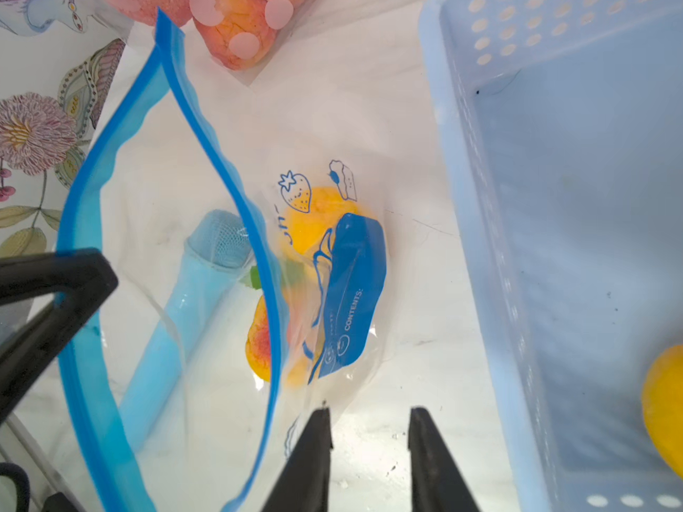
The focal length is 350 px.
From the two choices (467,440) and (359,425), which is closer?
(467,440)

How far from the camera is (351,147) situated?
274mm

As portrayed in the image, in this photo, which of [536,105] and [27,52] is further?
[27,52]

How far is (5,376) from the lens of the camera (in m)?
0.129

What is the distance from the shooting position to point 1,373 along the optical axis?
0.129 m

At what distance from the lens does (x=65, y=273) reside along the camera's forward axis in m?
0.127

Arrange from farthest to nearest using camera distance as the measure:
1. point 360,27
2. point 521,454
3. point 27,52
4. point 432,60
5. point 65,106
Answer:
1. point 65,106
2. point 27,52
3. point 360,27
4. point 432,60
5. point 521,454

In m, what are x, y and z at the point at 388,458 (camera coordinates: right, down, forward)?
(0.032, 0.125, 0.242)

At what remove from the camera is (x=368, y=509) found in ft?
0.807

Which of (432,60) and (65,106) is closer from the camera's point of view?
(432,60)

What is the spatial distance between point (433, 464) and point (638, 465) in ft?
0.596

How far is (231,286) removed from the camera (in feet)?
1.038

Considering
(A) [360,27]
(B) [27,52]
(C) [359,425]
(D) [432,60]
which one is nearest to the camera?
(D) [432,60]

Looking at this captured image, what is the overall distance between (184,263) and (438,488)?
0.323 metres

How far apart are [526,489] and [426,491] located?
3.50 inches

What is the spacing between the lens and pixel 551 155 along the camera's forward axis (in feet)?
0.676

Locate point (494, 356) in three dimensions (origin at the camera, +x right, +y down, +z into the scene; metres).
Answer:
(0.062, 0.037, 0.141)

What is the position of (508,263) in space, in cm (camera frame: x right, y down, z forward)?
(10.4, 0.4, 21.2)

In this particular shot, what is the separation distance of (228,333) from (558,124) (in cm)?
28.9

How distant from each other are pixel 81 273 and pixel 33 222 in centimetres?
46.8

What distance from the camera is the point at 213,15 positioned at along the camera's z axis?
0.851 ft

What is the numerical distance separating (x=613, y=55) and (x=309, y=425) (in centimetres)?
24.9

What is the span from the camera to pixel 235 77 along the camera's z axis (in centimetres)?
33.6
